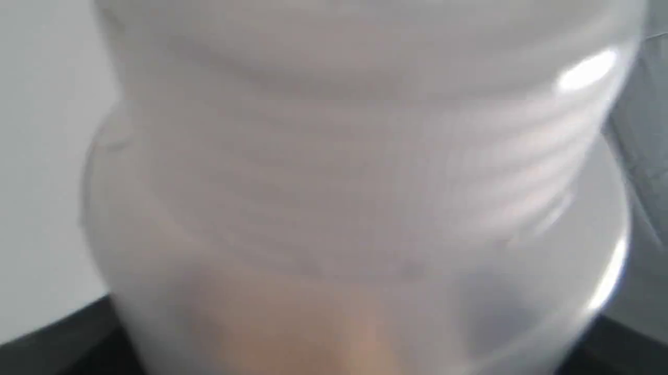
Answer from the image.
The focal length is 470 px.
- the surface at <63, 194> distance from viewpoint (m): 0.28
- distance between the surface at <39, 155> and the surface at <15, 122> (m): 0.02
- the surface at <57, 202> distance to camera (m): 0.28
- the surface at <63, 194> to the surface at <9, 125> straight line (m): 0.05
